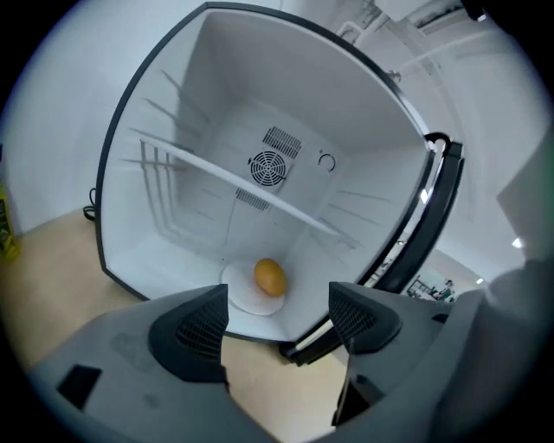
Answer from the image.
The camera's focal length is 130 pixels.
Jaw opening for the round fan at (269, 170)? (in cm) 7.6cm
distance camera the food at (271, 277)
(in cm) 27.2cm
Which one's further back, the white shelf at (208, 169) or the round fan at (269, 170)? the round fan
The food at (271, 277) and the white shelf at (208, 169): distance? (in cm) 23.8cm
